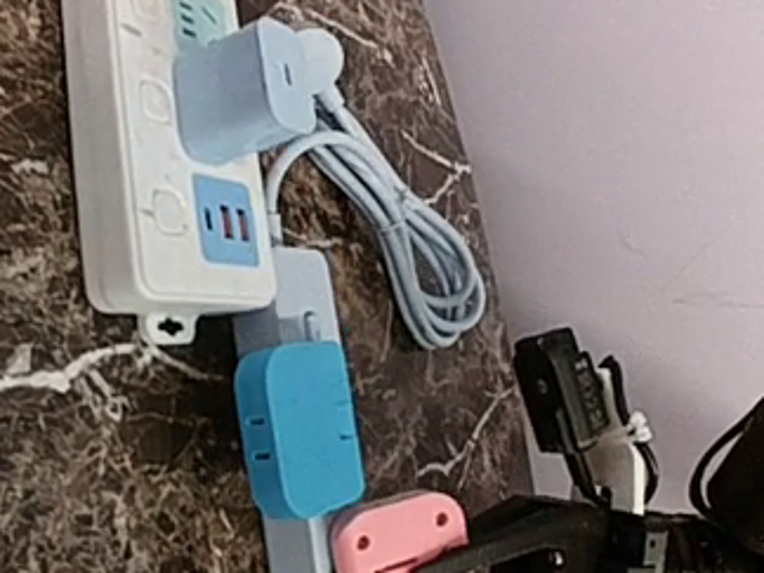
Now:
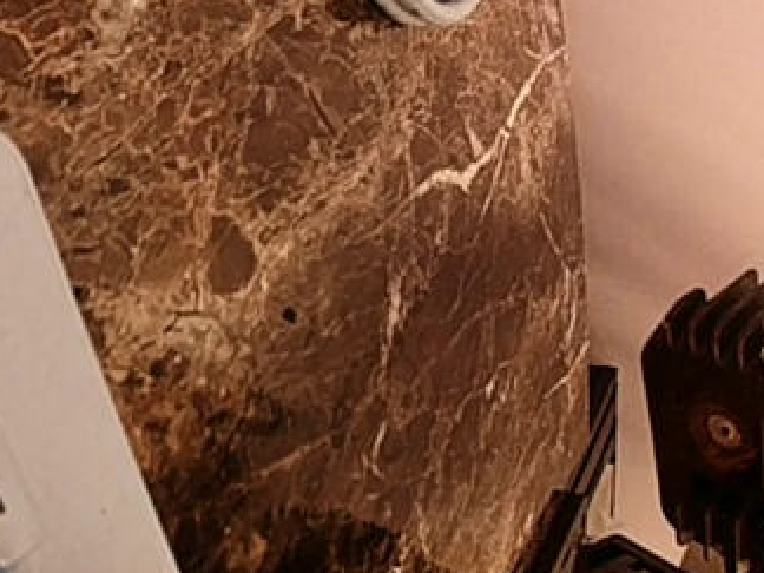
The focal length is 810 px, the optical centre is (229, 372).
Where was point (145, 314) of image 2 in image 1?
hidden
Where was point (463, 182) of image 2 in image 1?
[445, 470]
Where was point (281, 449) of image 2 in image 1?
out of view
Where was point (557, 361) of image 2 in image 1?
out of view
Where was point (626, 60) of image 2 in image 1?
hidden
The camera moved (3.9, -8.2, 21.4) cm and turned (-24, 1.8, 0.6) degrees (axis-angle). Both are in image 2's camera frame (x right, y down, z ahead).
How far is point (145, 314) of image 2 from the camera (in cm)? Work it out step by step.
In image 1: hidden, so can't triangulate
Depth ≈ 14.8 cm
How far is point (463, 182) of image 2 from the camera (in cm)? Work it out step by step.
In image 1: (445, 470)
Lens distortion: too large to triangulate
Depth ≈ 26.1 cm
